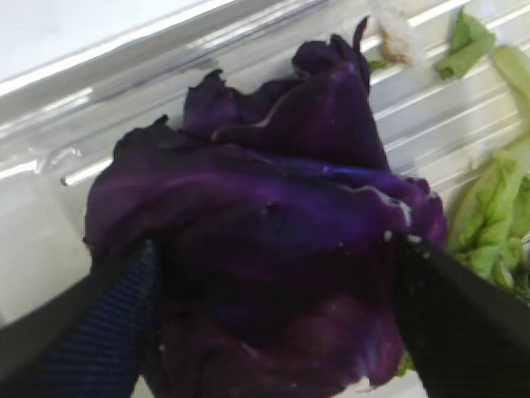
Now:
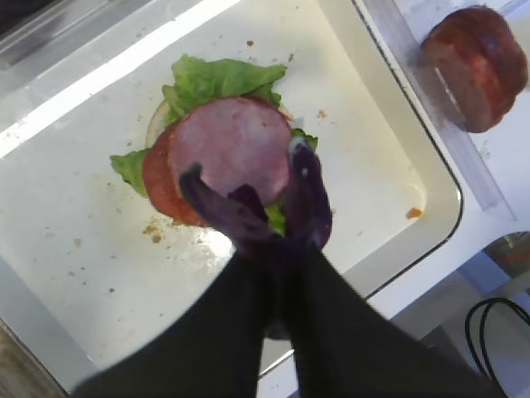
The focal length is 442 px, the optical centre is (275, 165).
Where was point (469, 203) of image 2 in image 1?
out of view
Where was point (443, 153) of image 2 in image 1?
out of view
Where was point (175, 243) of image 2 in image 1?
out of view
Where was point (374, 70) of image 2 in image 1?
out of view
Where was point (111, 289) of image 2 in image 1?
out of view
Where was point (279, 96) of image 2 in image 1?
out of view
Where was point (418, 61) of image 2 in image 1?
out of view
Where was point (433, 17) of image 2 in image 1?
out of view
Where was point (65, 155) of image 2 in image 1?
out of view
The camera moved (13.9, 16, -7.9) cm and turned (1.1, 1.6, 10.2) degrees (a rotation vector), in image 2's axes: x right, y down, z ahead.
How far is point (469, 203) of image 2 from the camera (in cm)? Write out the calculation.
Same point in image 1: out of view, so can't triangulate
Depth ~ 29.8 cm
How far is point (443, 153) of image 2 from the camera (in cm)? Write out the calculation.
Same point in image 1: out of view, so can't triangulate
Depth ~ 26.7 cm
